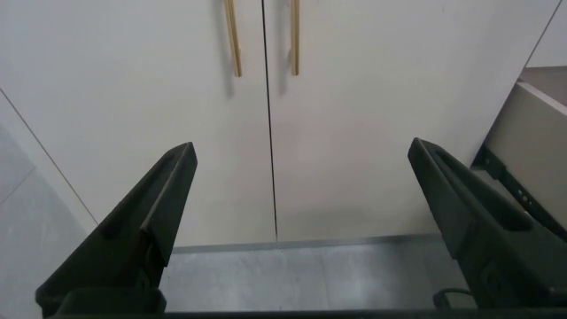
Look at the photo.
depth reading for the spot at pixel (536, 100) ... 437 mm
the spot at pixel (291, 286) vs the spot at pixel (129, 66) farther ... the spot at pixel (291, 286)
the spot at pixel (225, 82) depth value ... 390 mm
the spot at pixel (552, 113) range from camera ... 429 mm
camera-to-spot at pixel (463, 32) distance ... 363 mm
